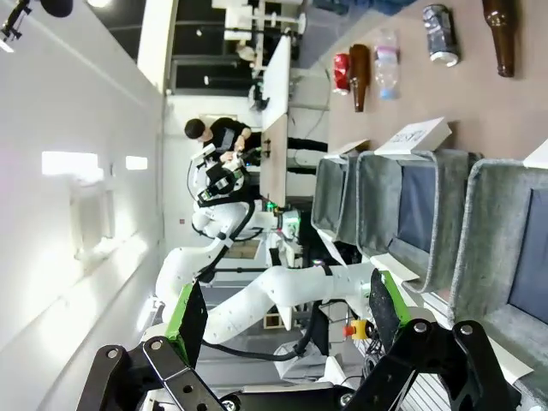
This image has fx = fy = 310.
The spot at (82, 21) has a depth from the camera of 7 feet.
The distance from the camera to the spot at (402, 187) is 2 feet.
The estimated depth of the spot at (511, 324) from the camera is 1 foot.
